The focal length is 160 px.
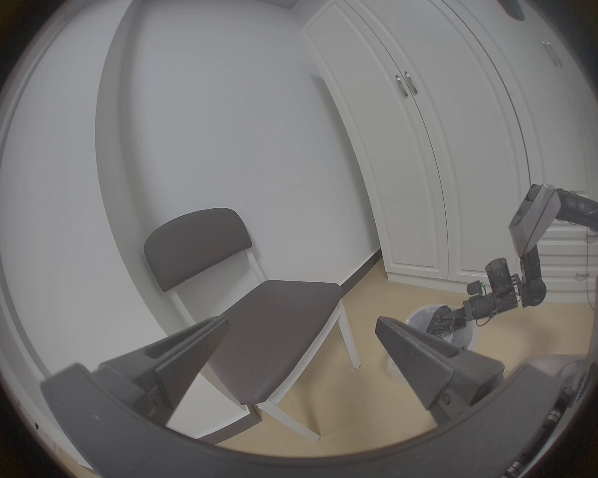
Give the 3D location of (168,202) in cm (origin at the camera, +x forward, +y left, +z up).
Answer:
(52.7, 51.5, 14.4)

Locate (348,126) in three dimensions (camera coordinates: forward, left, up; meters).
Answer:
(0.769, -0.273, 0.625)

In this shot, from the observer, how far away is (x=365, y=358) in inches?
23.12

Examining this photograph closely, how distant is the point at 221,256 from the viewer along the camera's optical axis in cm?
56.1

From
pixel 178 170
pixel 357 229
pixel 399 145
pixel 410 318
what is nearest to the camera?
pixel 410 318

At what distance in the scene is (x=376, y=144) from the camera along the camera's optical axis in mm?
704

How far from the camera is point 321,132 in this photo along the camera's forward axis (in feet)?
3.137

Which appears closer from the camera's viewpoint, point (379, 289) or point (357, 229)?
point (379, 289)

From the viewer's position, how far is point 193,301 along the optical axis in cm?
56.7

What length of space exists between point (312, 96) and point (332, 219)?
0.894 meters

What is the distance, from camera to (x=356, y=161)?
45.44 inches

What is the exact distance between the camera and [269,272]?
78.0 centimetres

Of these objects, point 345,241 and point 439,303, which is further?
point 345,241

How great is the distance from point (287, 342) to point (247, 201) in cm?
59.6

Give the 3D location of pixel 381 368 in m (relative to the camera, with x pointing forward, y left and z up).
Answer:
(0.506, -0.335, -0.528)

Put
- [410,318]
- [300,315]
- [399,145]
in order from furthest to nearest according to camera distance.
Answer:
[399,145]
[410,318]
[300,315]

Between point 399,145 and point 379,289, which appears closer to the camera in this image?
point 399,145

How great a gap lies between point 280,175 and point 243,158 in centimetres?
20.2

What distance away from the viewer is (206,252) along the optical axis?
0.523 meters

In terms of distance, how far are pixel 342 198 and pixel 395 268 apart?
578 mm

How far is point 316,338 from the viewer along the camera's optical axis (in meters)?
0.365

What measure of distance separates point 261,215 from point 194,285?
425mm

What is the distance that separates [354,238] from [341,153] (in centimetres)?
62.1
